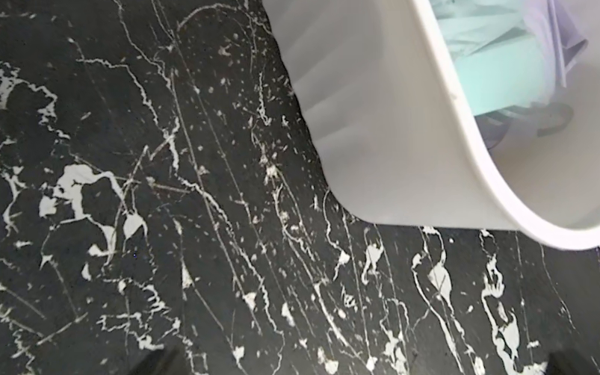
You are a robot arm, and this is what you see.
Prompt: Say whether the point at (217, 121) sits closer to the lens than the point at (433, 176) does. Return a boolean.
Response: false

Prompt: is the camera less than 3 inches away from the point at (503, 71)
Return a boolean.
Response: false

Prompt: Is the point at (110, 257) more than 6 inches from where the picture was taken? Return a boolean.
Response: true

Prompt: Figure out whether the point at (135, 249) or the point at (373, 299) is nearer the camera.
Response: the point at (135, 249)

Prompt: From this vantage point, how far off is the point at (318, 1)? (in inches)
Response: 8.2 inches

